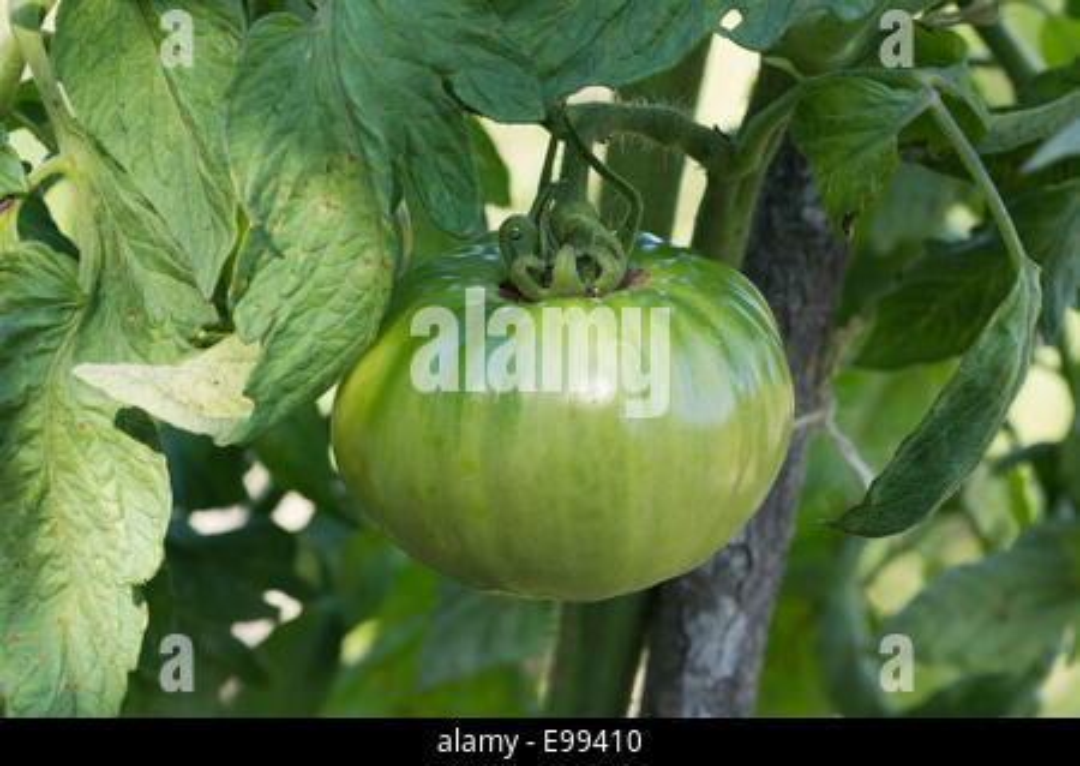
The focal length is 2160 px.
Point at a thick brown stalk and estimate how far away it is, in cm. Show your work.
Location: (759, 553)
Opposite edges: (702, 711), (802, 159)
Size in the image = √((802 - 702)² + (711 - 159)²) = 561 px
True size ≈ 14.7 cm
Depth = focal length · true size / size in the image = 2160 · 14.7 / 561 = 56.6 cm
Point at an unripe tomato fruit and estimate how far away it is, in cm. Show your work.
Location: (570, 438)
Opposite edges: (339, 457), (790, 404)
Size in the image = √((790 - 339)² + (457 - 404)²) = 454 px
True size ≈ 8.7 cm
Depth = focal length · true size / size in the image = 2160 · 8.7 / 454 = 41.4 cm
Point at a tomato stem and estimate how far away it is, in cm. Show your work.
Location: (747, 171)
Opposite edges: (711, 258), (783, 73)
Size in the image = √((783 - 711)² + (258 - 73)²) = 199 px
True size ≈ 4.4 cm
Depth = focal length · true size / size in the image = 2160 · 4.4 / 199 = 47.8 cm
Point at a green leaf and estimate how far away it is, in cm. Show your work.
Location: (301, 219)
Opposite edges: (291, 18), (306, 402)
Size in the image = √((306 - 291)² + (402 - 18)²) = 384 px
True size ≈ 7.1 cm
Depth = focal length · true size / size in the image = 2160 · 7.1 / 384 = 39.9 cm
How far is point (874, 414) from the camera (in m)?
0.704
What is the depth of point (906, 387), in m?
0.702
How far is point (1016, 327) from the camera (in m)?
0.423
